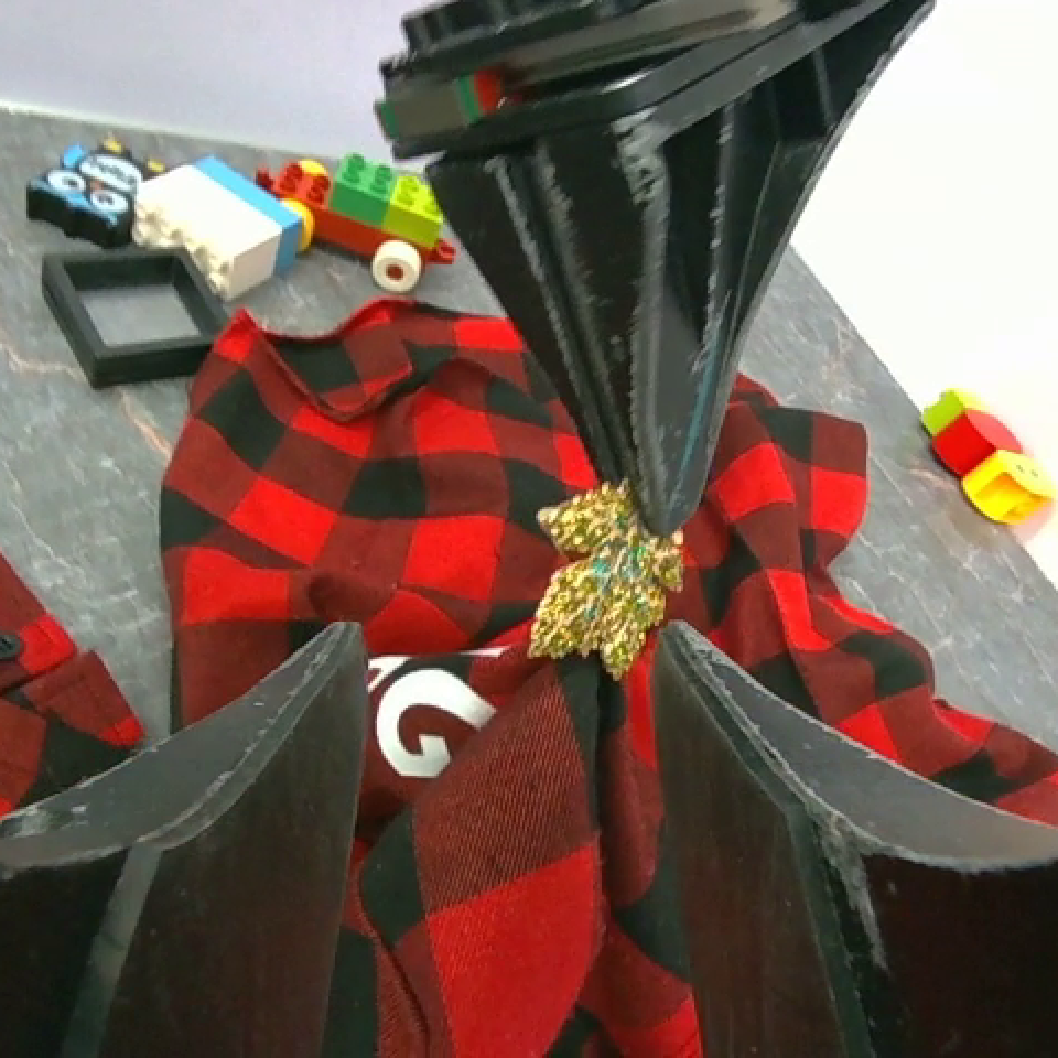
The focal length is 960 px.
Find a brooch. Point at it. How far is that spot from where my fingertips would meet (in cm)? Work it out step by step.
Where the fingertips would meet: pixel (507, 640), depth ~ 15.0 cm
Brooch: pixel (609, 578), depth ~ 18.5 cm
Forward = object depth - fingertip depth = 18.5 - 15.0 = 3.5 cm
Right of the fingertips ~ 1.9 cm
Down from the fingertips ~ -0.8 cm
Distance = sqrt(forward**2 + right**2 + down**2) = sqrt(3.5**2 + 1.9**2 + (-0.8)**2) = 4.1 cm
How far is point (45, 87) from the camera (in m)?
0.592
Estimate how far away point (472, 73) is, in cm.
15.3
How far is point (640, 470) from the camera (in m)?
0.180
